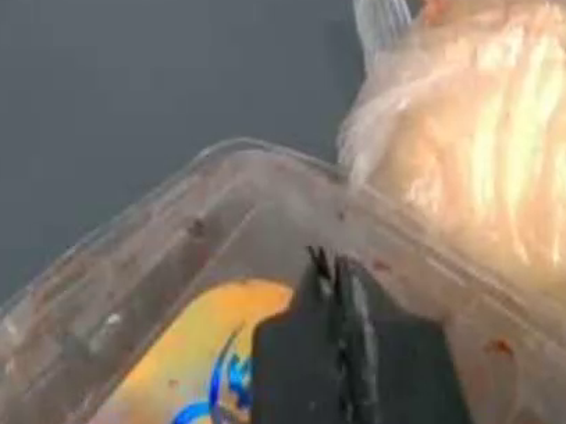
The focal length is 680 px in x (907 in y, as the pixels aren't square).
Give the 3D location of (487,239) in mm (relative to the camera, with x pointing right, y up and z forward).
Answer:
(47, -5, 157)

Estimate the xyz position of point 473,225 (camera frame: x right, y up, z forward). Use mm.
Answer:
(44, -3, 158)

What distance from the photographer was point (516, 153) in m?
0.163

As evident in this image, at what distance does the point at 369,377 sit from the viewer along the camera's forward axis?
108 millimetres

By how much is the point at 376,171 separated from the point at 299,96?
0.077 metres

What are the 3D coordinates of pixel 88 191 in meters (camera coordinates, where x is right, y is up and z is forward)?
(-0.058, 0.004, 0.204)

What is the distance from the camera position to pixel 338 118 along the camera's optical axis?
232 mm

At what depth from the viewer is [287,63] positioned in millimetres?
254

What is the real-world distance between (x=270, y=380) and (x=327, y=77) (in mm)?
151

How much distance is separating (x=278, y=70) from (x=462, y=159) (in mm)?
103

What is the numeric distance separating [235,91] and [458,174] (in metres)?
0.101

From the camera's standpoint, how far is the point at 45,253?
0.187 m

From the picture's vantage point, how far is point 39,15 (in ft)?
0.889

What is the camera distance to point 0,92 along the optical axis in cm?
23.6

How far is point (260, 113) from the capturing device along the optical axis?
23.3cm

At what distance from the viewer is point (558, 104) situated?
166mm

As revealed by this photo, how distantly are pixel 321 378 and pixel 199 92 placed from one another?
14.3 centimetres
